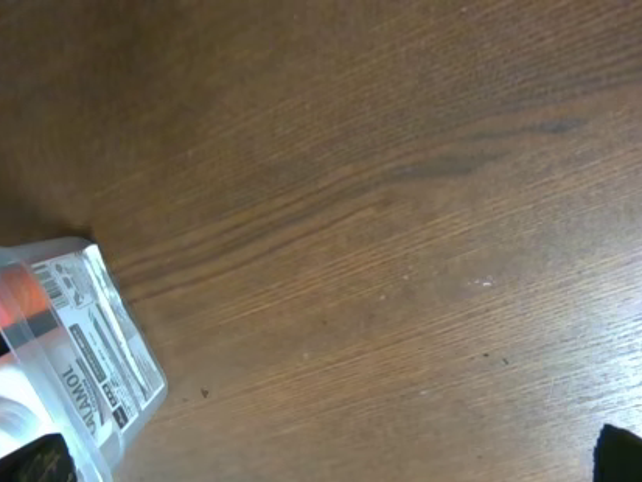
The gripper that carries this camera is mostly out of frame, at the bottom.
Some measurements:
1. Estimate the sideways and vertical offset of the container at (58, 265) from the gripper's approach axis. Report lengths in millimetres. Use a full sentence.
The in-plane displacement from the gripper axis to the container at (58, 265) amounts to 130 mm to the left and 28 mm down.
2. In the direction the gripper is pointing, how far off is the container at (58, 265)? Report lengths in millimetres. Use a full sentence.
Along where the gripper points, the separation between its tips and the container at (58, 265) is 160 mm.
